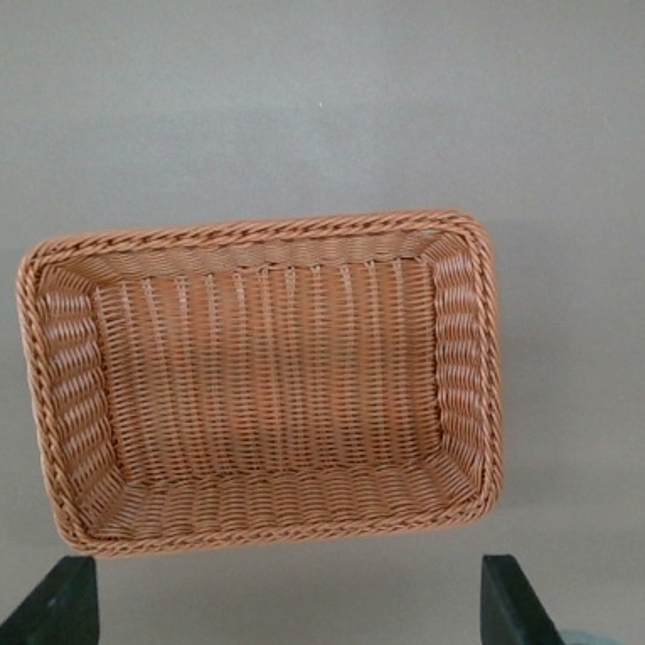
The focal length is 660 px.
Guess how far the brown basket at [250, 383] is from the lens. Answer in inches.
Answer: Approximately 21.1 in
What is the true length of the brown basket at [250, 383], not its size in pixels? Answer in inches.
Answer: Approximately 13.4 in
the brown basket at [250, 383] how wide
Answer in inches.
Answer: Approximately 9.3 in
